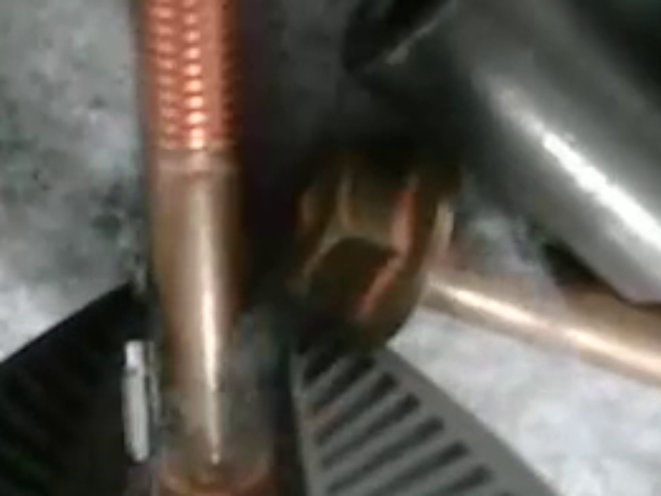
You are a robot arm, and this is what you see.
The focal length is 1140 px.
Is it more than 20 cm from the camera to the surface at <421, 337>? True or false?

false

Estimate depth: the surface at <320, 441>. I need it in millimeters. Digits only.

102

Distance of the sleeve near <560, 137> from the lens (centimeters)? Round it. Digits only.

9

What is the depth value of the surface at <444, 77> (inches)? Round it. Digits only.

4

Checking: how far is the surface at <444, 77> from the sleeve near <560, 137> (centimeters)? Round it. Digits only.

1

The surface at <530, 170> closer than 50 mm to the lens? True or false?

false

